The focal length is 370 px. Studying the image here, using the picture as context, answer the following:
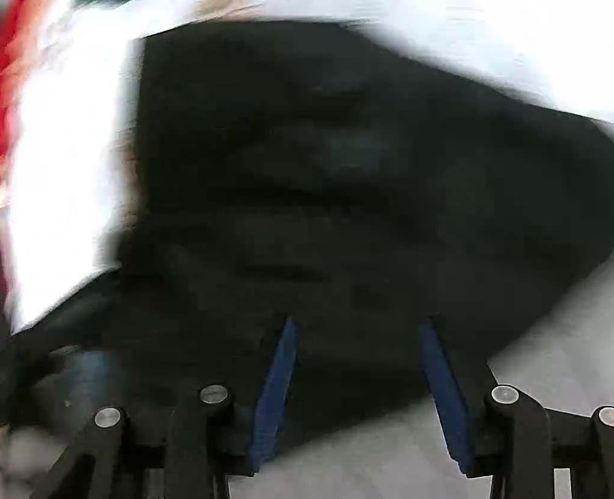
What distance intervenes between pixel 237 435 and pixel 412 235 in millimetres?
115

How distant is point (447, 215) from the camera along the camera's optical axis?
0.152 meters

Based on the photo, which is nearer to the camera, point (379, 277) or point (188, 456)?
point (188, 456)

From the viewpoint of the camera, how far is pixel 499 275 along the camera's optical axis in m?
0.149

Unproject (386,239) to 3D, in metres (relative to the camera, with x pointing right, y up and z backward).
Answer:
(0.035, 0.004, -0.161)

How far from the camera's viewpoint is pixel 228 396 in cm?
8.0

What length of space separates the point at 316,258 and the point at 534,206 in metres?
0.103

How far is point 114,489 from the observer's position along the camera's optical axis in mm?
53

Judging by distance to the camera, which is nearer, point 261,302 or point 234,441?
point 234,441

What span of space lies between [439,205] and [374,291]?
0.156 ft

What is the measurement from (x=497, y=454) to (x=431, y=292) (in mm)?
97

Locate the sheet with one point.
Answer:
(540,32)

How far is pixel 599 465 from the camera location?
5.0 cm

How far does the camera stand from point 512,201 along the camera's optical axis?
0.144m

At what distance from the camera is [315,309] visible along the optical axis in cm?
16.6

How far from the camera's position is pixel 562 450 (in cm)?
5.9

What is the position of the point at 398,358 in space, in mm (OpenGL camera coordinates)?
(40, -49, -156)
